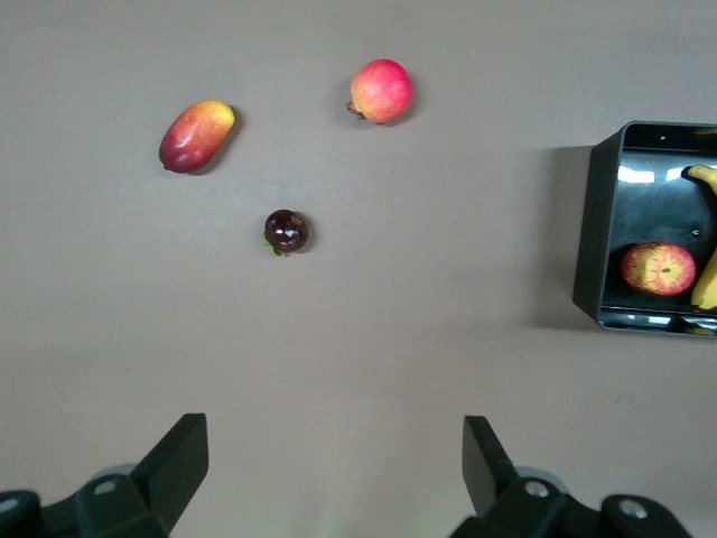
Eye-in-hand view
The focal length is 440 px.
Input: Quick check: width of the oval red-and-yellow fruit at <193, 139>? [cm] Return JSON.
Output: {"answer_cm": 6.4}
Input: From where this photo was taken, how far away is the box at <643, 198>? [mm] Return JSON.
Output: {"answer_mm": 589}
